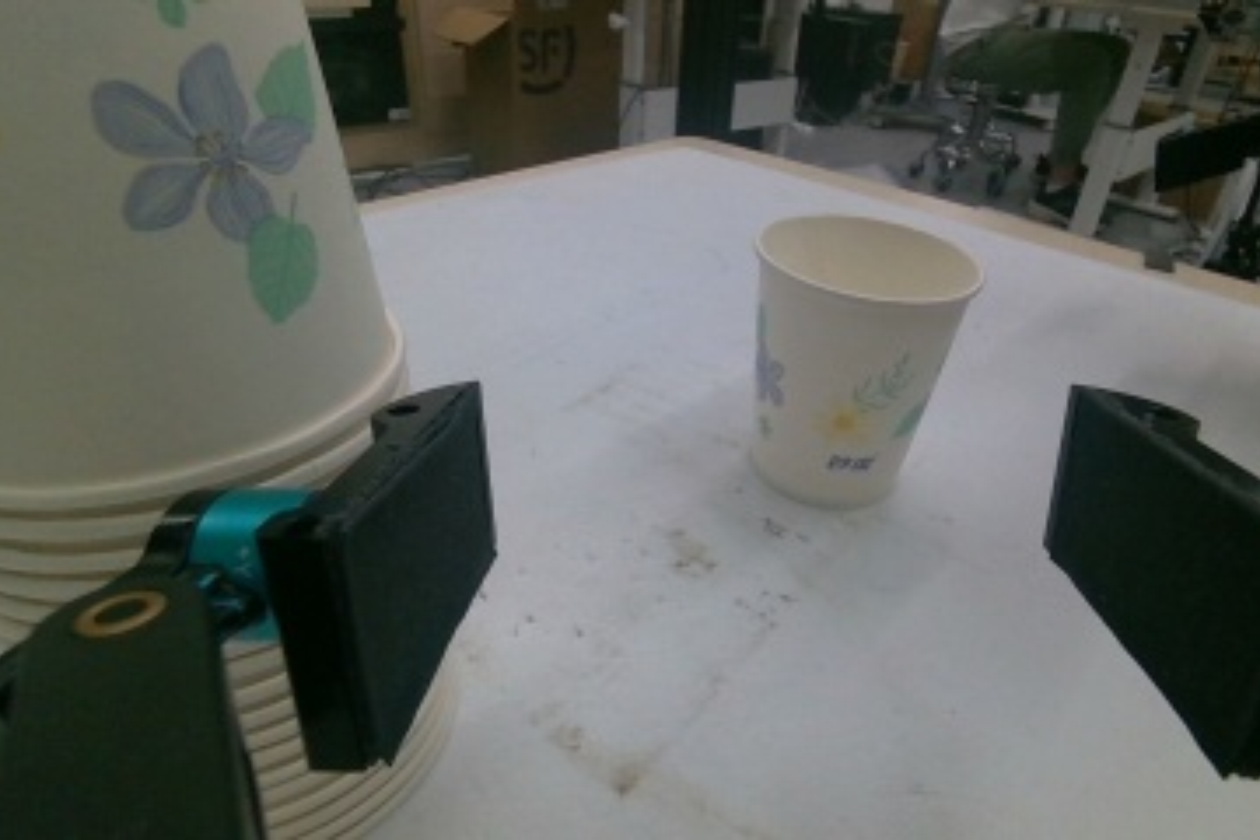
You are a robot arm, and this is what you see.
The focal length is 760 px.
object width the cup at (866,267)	6 cm
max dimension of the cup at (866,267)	10 cm
